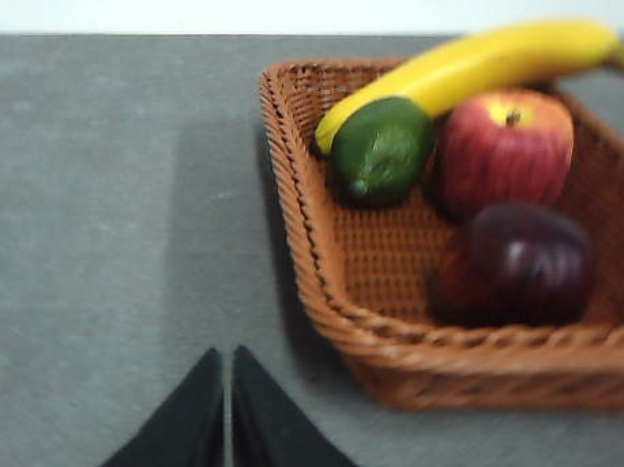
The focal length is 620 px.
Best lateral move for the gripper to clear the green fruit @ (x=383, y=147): left.
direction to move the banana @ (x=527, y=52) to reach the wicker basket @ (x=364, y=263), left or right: left
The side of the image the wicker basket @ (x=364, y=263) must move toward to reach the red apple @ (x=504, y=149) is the right.
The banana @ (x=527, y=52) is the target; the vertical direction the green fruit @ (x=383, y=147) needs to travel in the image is up.
